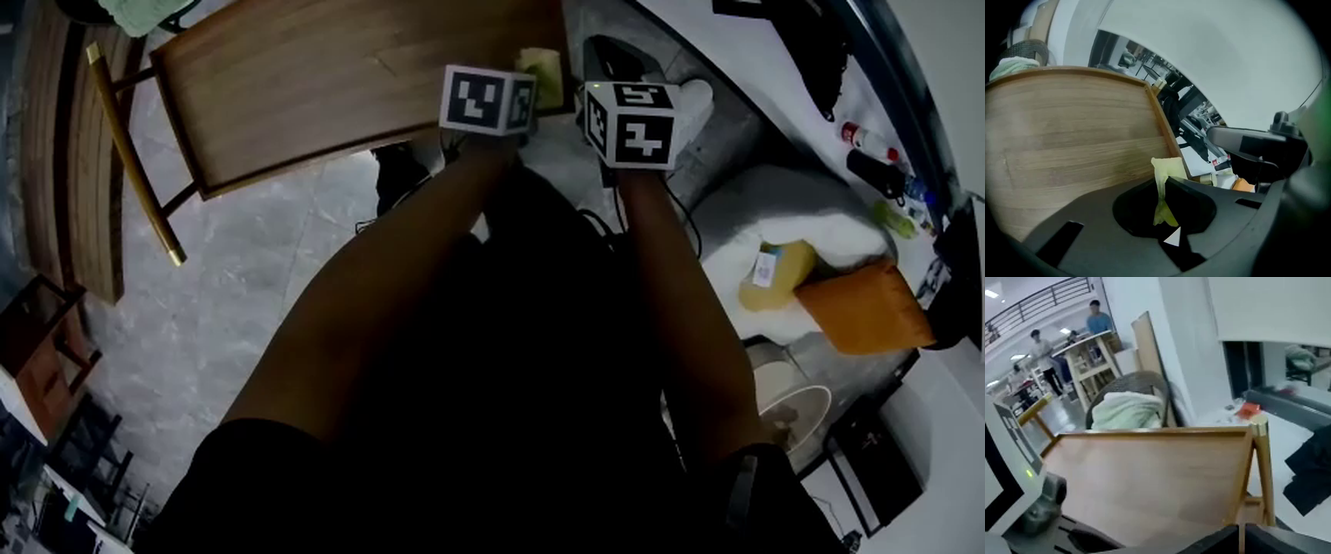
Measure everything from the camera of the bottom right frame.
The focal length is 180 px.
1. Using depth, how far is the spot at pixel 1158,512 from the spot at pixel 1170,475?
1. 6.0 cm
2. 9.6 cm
1
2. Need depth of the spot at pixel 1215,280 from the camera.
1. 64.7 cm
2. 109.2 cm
1
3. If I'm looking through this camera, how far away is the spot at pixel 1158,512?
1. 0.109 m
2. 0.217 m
2
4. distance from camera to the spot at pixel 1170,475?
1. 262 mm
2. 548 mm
1
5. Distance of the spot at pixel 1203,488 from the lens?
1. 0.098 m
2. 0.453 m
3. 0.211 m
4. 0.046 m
3
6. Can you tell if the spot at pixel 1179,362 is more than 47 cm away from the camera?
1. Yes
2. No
1
